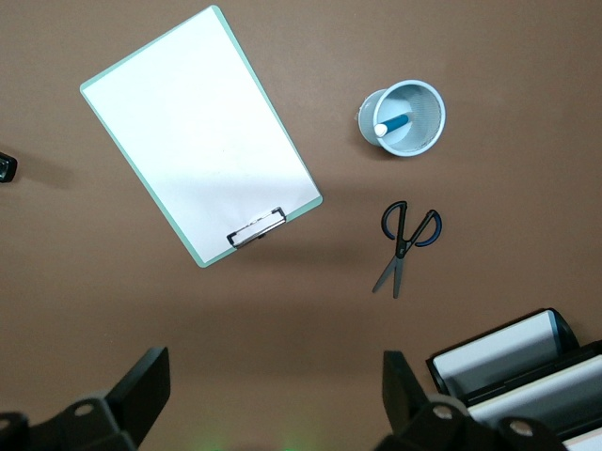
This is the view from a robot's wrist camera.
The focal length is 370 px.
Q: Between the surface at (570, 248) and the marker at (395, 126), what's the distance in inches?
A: 14.8
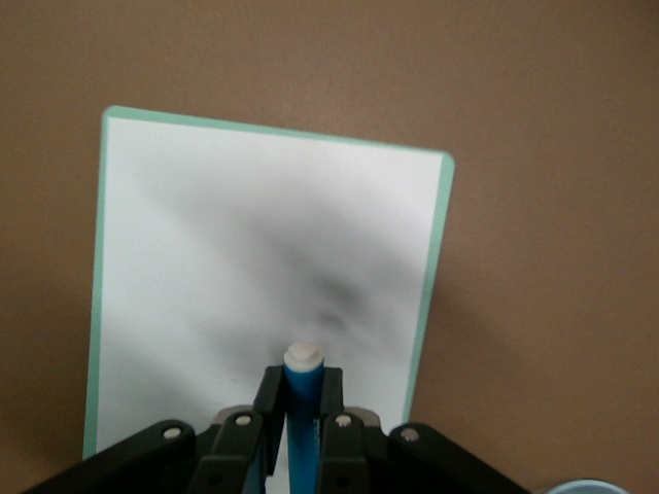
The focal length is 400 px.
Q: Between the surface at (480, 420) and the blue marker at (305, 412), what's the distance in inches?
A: 6.9
